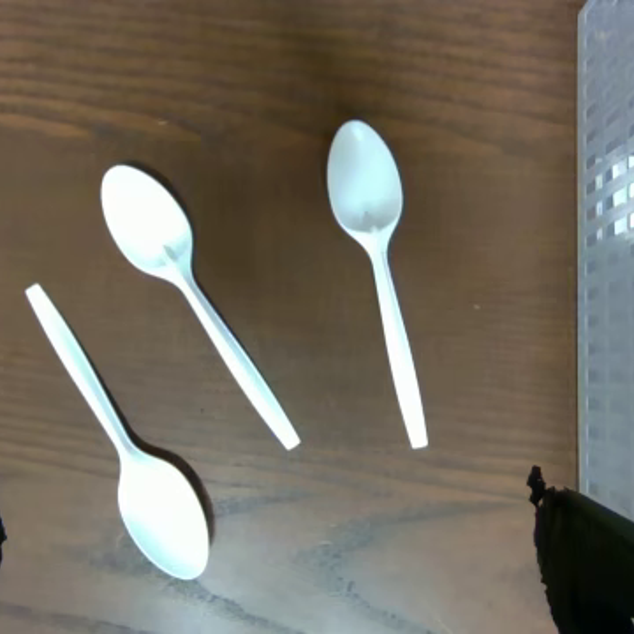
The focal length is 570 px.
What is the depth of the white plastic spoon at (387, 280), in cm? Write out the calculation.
Real size ≈ 16.9 cm
Endpoints: (348, 121), (427, 439)
Size in the image = √((427 − 348)² + (439 − 121)²) = 328 px
Depth = focal length × real size ÷ size in the image = 570 × 16.9 ÷ 328 = 29.4 cm
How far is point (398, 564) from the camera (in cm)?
28.6
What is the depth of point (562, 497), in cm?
8.9
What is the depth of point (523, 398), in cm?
29.3
